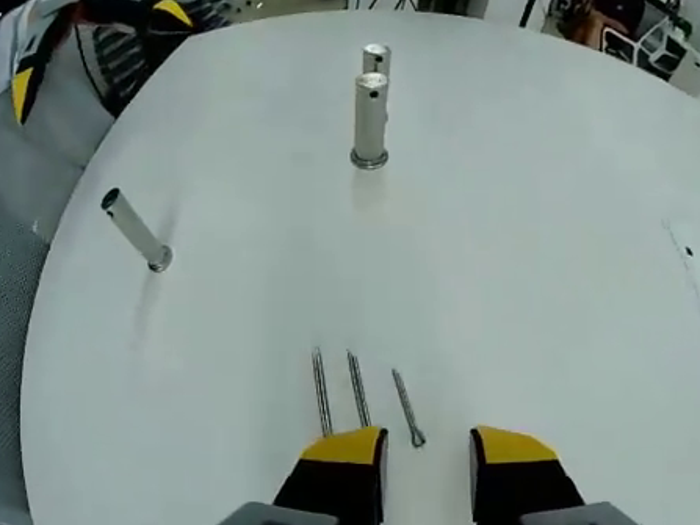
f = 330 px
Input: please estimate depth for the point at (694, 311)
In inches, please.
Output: 5.8 in
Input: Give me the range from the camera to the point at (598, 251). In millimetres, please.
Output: 179 mm
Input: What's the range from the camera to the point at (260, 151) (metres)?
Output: 0.236 m
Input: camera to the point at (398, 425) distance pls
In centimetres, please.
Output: 13.6 cm
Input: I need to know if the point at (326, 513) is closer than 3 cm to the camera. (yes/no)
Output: no
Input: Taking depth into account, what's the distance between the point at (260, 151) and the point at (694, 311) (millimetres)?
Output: 360 mm
